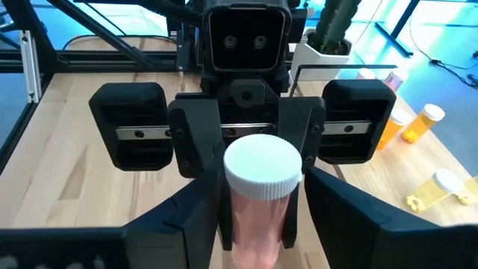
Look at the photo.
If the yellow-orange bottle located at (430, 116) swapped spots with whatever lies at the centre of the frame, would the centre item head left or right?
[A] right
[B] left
[A] right
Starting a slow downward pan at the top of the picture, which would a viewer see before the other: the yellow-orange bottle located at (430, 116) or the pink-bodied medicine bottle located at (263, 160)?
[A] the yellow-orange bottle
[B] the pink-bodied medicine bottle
[A] the yellow-orange bottle
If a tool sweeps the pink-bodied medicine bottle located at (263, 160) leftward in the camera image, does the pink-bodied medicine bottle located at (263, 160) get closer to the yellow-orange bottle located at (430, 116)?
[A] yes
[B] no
[B] no
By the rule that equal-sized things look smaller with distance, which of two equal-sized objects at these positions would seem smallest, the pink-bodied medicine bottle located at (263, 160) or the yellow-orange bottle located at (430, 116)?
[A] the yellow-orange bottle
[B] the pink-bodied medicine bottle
[A] the yellow-orange bottle
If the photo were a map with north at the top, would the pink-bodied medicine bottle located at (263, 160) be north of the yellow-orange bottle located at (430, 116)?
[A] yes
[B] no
[B] no
